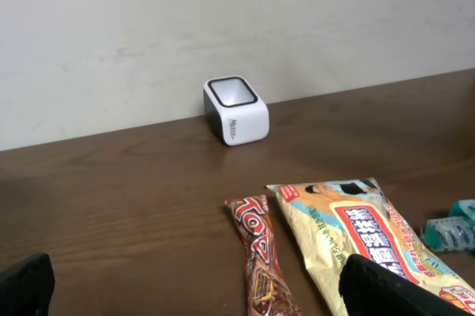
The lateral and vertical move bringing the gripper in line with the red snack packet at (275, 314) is 2.5 in to the right and 5.4 in down.
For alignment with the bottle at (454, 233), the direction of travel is right.
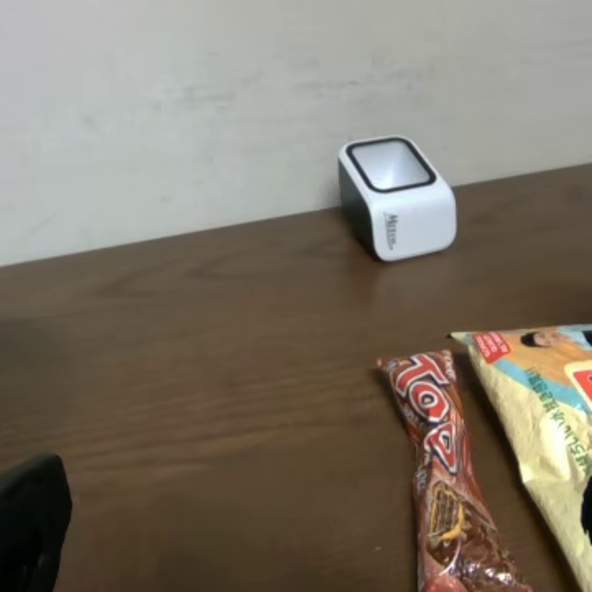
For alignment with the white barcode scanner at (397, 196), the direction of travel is right.
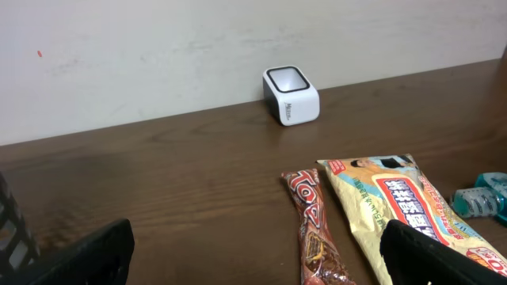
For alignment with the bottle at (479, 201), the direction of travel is right.
